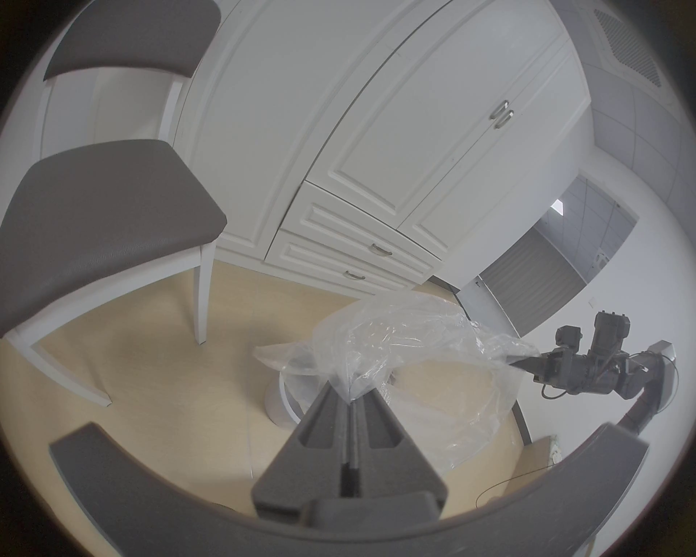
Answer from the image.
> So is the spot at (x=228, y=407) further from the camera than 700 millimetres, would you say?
no
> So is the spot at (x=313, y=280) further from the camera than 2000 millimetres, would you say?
no
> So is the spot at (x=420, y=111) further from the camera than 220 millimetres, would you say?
yes
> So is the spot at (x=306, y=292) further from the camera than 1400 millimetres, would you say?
no
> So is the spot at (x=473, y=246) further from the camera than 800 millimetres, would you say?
yes
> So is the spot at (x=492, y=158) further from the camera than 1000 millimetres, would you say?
no
